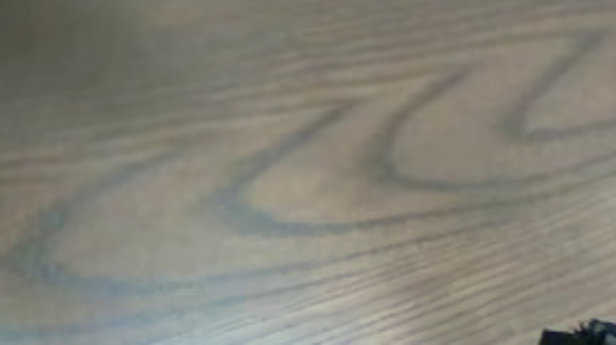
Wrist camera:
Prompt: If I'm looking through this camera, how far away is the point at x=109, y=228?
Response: The point at x=109, y=228 sits about 0.389 metres away.

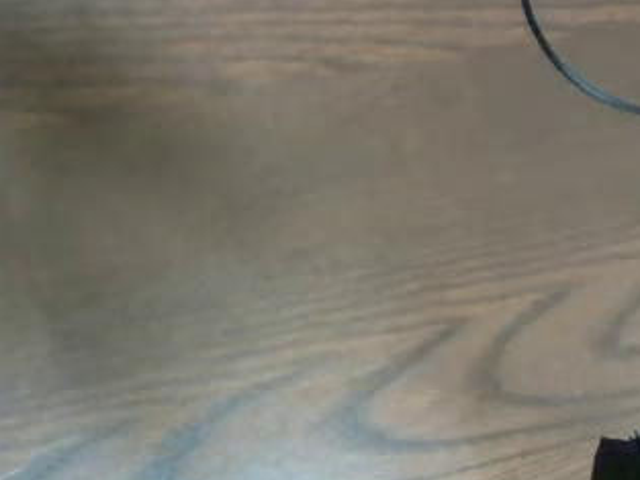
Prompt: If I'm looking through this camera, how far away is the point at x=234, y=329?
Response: The point at x=234, y=329 sits about 0.392 metres away.

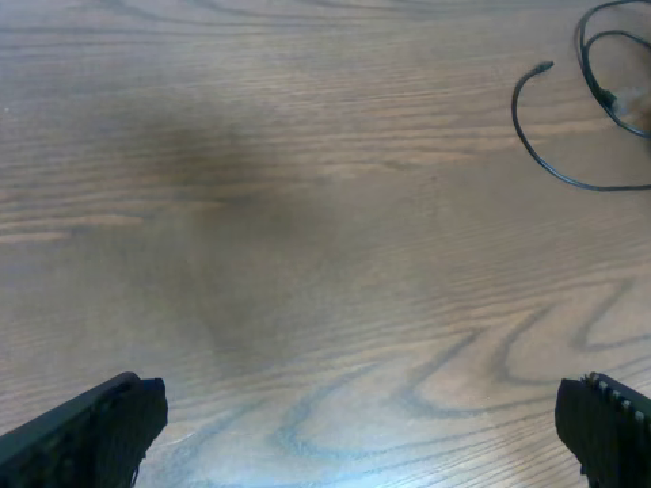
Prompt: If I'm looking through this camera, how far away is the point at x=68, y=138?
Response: The point at x=68, y=138 sits about 0.429 metres away.

